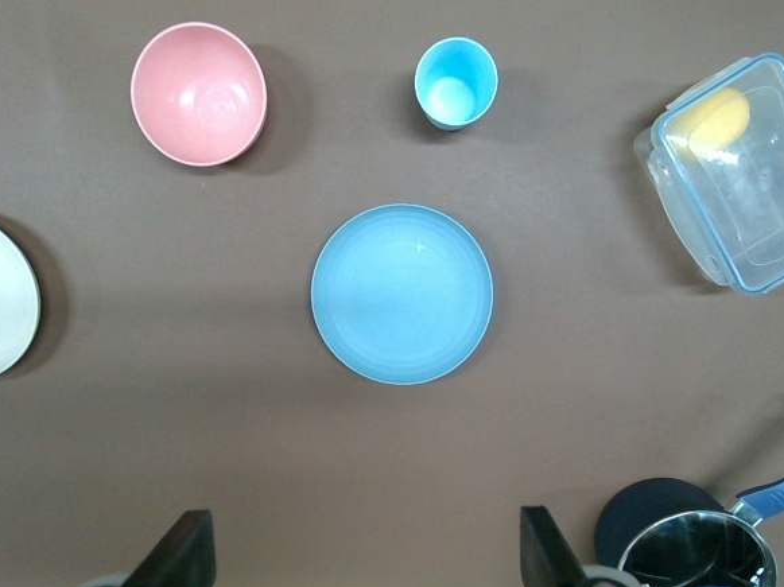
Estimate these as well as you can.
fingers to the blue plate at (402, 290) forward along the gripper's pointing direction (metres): 0.435
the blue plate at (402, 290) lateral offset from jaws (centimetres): 1.3 to the right
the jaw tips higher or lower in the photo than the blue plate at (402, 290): lower
